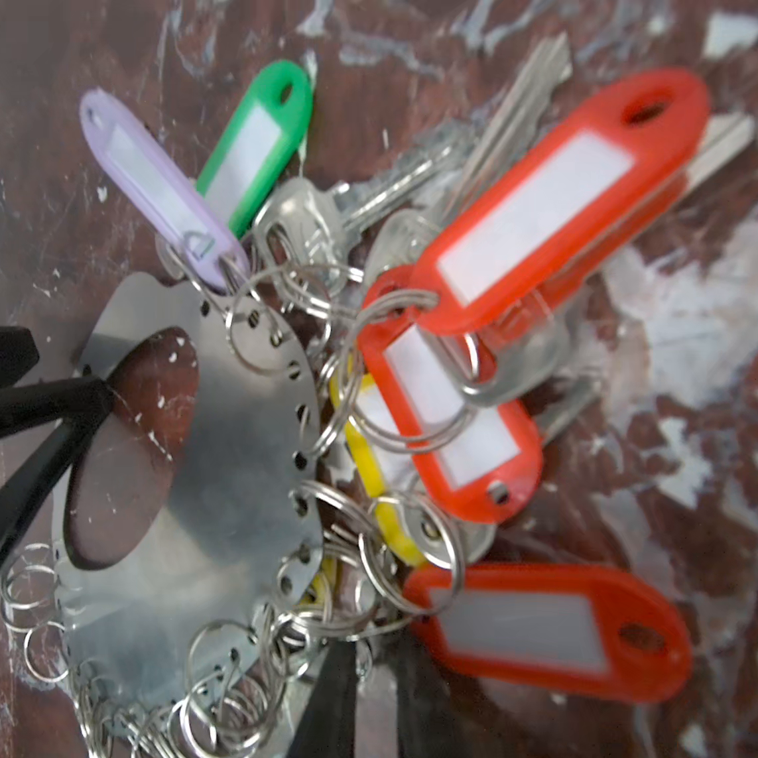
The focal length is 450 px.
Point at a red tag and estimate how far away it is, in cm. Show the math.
Location: (549, 625)
Endpoints: (544, 688), (565, 565)
Size in the image = sqrt((565 - 544)**2 + (688 - 565)**2) = 125 px
Physical size ~ 2.1 cm
Distance = focal length * physical size / size in the image = 450 * 2.1 / 125 = 7.6 cm
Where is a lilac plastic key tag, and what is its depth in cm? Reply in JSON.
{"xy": [129, 153], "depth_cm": 10.3}
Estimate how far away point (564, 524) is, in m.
0.08
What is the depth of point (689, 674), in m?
0.07
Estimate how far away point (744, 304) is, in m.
0.06
